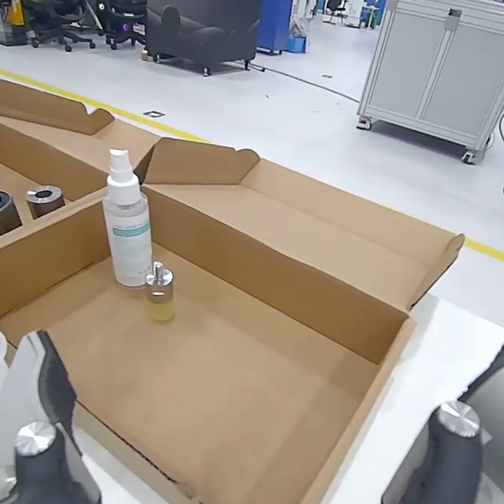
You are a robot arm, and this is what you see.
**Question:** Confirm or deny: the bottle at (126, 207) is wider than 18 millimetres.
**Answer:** yes

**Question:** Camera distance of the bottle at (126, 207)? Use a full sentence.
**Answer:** The range from the camera to the bottle at (126, 207) is 13.5 inches.

